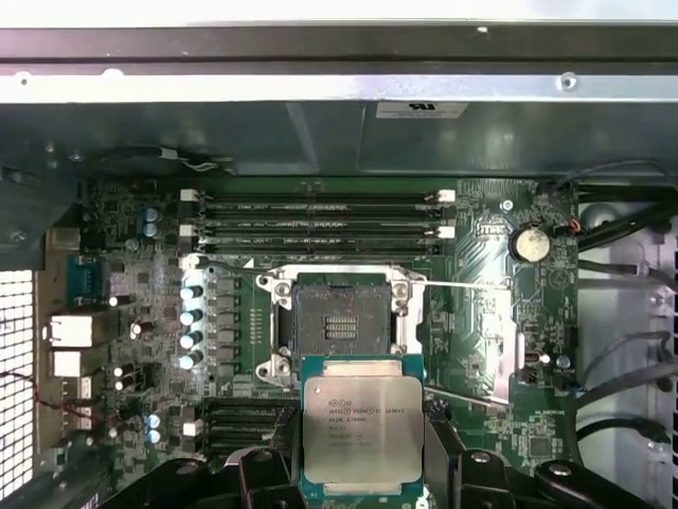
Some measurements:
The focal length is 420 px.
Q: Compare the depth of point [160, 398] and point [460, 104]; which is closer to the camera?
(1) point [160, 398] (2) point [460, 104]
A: (2)
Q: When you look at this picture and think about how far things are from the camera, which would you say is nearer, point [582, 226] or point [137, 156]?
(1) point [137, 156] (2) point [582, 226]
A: (1)
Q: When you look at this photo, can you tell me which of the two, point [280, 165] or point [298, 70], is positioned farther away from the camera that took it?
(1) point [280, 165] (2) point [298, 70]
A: (1)
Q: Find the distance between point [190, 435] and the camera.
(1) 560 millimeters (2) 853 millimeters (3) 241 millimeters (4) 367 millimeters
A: (3)
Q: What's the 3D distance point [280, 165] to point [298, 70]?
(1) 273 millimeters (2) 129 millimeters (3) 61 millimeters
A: (2)
